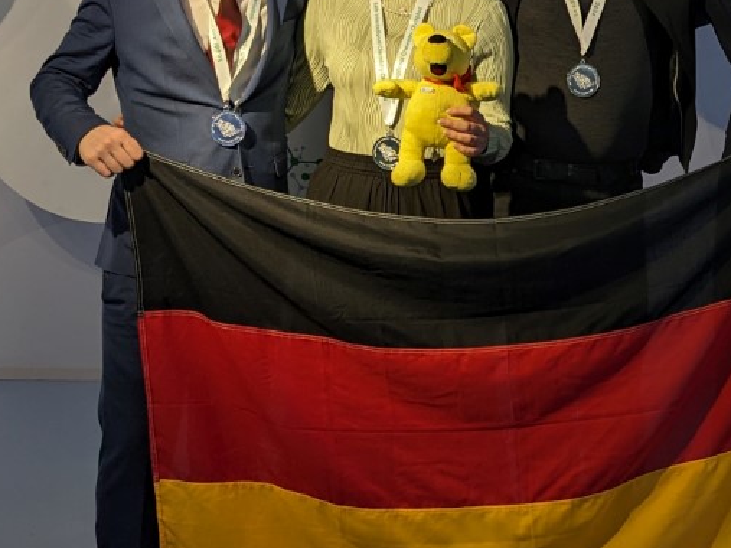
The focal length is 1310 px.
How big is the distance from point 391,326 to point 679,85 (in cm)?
85

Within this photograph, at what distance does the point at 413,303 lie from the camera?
95.2 inches

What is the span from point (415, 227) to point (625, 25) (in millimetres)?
650

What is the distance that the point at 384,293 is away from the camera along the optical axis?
7.93ft

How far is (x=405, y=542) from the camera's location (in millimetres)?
2477

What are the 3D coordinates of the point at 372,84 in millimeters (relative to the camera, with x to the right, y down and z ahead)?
(14, -361, 2488)

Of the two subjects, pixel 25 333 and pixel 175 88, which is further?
pixel 25 333

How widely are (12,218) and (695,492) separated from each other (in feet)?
8.98

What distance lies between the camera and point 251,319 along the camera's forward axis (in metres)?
2.45

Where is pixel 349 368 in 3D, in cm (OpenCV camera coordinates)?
(-3, 17, 244)

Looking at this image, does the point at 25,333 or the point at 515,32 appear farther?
the point at 25,333

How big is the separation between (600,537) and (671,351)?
1.25 feet

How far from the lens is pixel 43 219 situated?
4.45m

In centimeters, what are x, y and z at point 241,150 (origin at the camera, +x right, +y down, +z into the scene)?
(-24, -24, 253)

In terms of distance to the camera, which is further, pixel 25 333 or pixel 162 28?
pixel 25 333

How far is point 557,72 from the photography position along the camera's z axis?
104 inches

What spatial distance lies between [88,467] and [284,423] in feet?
4.78

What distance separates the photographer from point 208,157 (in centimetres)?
253

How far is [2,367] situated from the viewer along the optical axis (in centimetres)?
454

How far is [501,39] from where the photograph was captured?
255cm

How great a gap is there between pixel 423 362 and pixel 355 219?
29 cm
